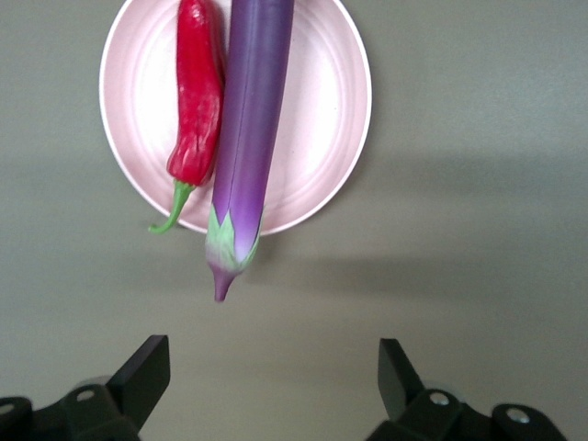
lateral gap to the pink plate @ <327, 98>: Right by 1.3in
lateral gap to the purple eggplant @ <260, 36>: Left by 0.5in
lateral gap to the red chili @ <198, 52>: Left by 2.2in
the red chili @ <198, 52> up/down from approach axis (gripper frame): Up by 6.7in
depth reading for the purple eggplant @ <260, 36>: 8.4in
